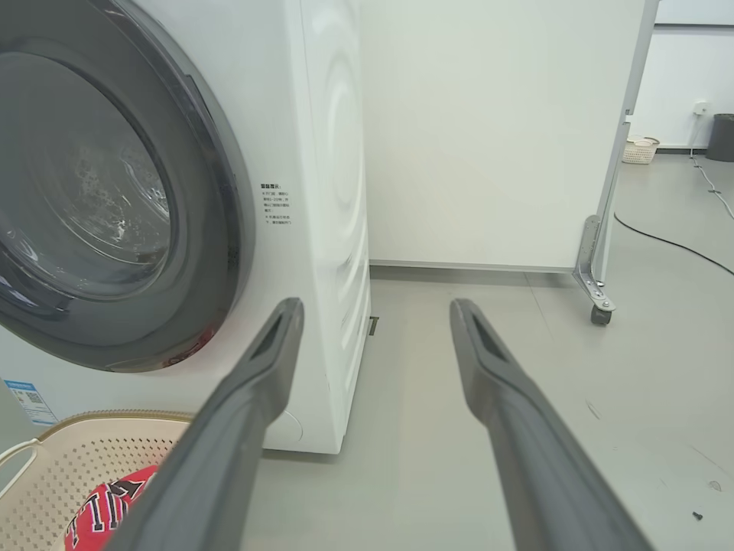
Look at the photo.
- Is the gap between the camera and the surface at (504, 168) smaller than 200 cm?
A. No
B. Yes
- B. Yes
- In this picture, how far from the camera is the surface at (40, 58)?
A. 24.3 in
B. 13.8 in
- B. 13.8 in
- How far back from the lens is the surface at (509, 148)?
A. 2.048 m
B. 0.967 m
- B. 0.967 m
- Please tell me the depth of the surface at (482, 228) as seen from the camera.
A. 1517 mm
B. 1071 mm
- B. 1071 mm
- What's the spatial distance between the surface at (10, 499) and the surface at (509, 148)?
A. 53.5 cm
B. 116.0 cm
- B. 116.0 cm
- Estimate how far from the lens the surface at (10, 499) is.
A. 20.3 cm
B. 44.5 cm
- B. 44.5 cm
